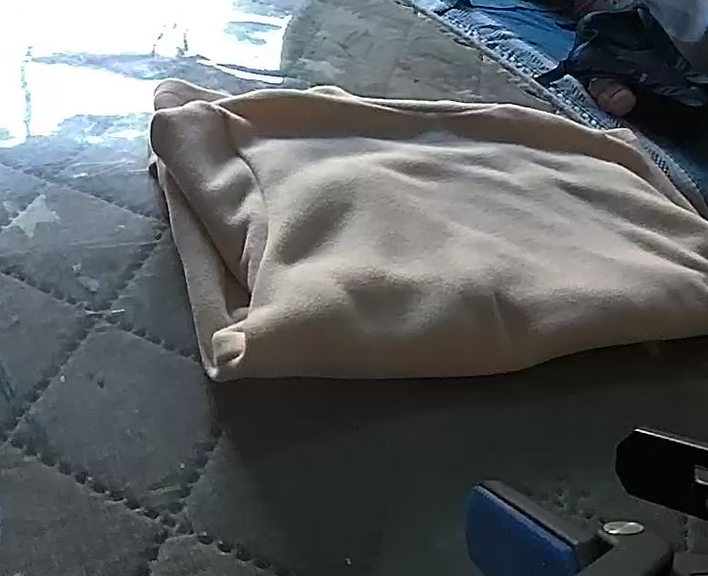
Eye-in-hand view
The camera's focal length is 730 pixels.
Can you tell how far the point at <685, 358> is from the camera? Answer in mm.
295 mm.
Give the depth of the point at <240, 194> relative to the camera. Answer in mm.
253 mm.
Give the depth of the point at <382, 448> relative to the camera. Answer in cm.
21.7 cm.
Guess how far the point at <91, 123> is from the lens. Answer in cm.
31.4 cm.
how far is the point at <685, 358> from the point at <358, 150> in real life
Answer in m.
0.168 m.
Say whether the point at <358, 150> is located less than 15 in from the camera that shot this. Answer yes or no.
Yes.
